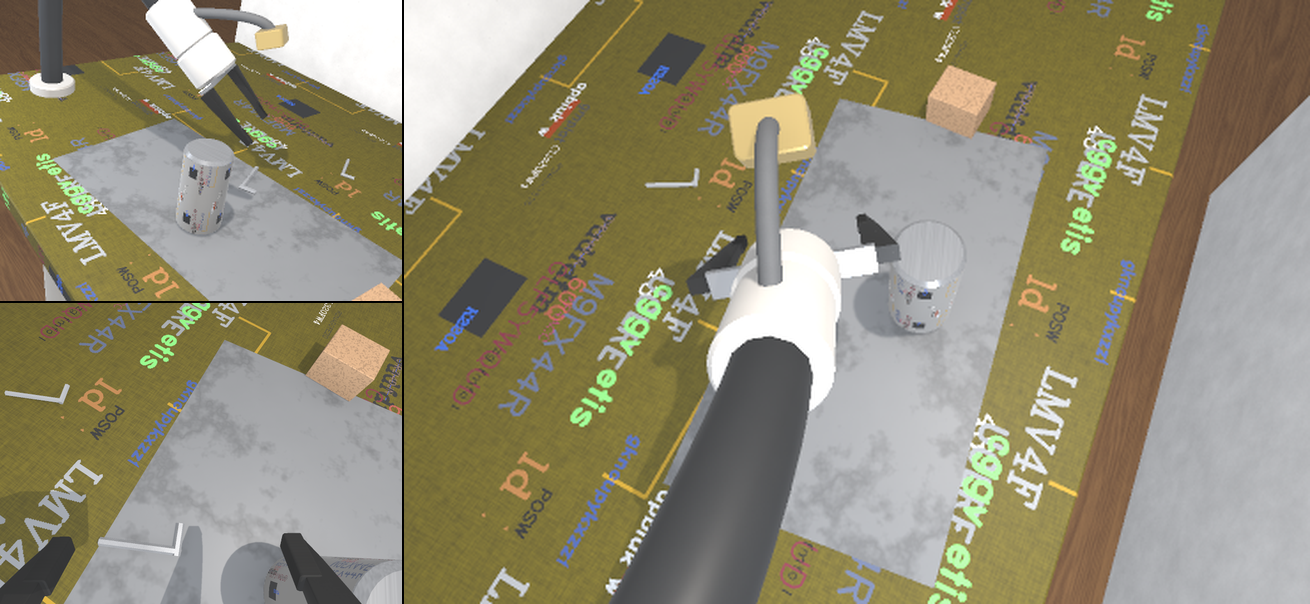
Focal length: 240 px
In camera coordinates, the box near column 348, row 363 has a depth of 0.266 m.
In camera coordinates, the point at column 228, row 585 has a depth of 0.213 m.
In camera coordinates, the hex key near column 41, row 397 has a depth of 0.261 m.
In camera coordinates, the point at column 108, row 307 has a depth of 0.325 m.
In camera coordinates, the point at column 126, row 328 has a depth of 0.314 m.
